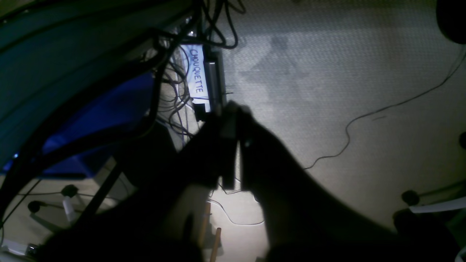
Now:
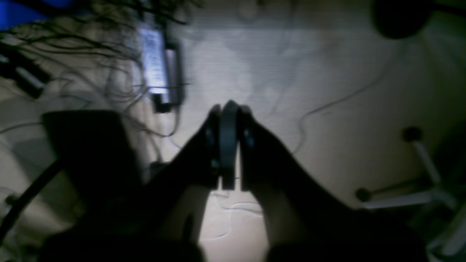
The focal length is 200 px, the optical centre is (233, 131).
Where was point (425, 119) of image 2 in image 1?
out of view
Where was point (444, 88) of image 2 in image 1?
out of view
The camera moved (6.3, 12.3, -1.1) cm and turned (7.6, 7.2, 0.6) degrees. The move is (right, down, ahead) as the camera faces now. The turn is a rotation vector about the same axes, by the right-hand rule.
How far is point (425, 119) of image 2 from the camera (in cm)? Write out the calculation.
Same point in image 1: out of view, so can't triangulate
Depth by eye ≈ 28.5 cm
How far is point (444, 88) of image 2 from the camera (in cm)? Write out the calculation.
Same point in image 1: out of view, so can't triangulate
Depth by eye ≈ 26.4 cm
